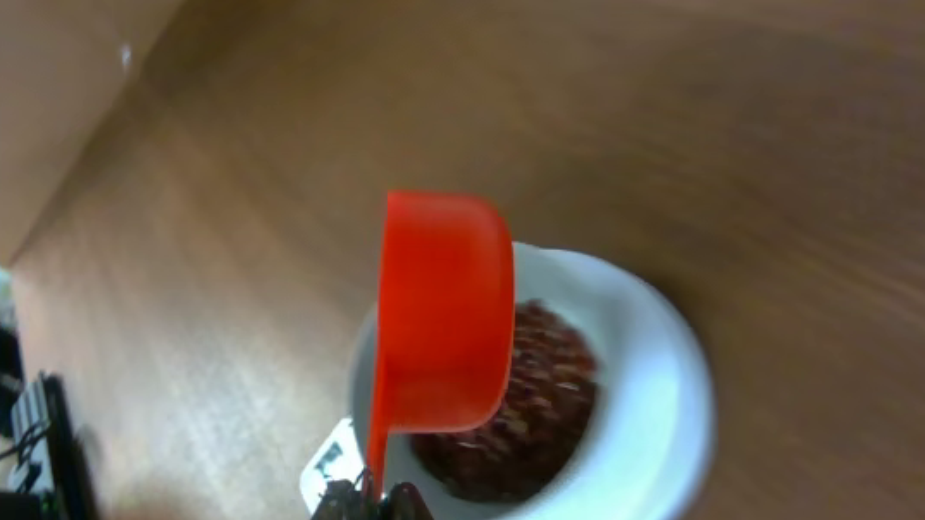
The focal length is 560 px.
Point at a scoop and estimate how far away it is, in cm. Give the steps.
Location: (446, 260)
Endpoints: (377, 341), (511, 350)
Span in pixels = √((511 − 377)² + (350 − 341)²) = 134 px
Actual span ≈ 2.6 cm
Distance = focal length × actual span ÷ span in pixels = 560 × 2.6 ÷ 134 = 10.9 cm
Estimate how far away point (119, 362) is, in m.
0.577
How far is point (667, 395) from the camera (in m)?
0.225
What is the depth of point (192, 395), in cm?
48.2
